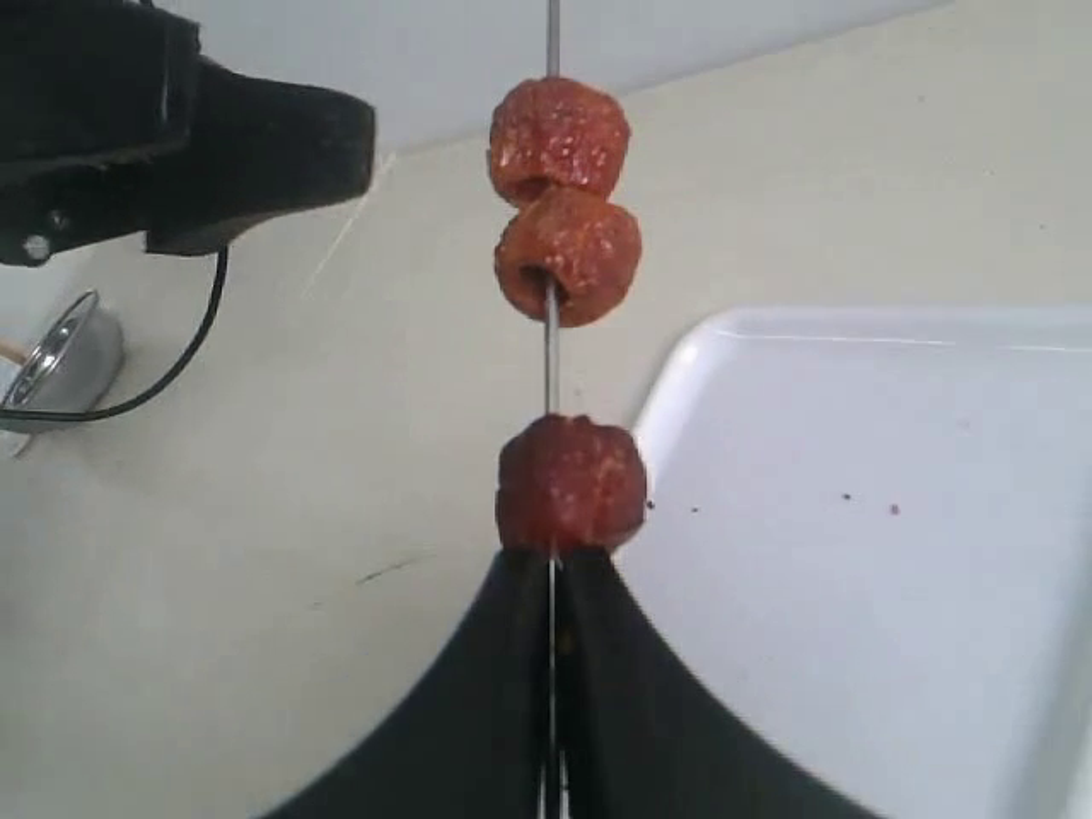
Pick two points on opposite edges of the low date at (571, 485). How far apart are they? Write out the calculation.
Actual size ~ 1.8 cm
Endpoints: (571, 417), (571, 550)
Size in pixels = 550 - 417 = 133 px
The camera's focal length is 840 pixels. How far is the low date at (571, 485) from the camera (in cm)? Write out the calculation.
Distance from the camera = focal length * actual size / size in pixels = 840 * 1.8 / 133 = 11.4 cm
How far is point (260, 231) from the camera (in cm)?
106.5
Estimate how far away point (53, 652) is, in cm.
74.4
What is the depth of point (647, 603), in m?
0.32
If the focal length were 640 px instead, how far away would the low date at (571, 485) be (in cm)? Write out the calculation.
Distance from the camera = focal length * actual size / size in pixels = 640 * 1.8 / 133 = 8.7 cm
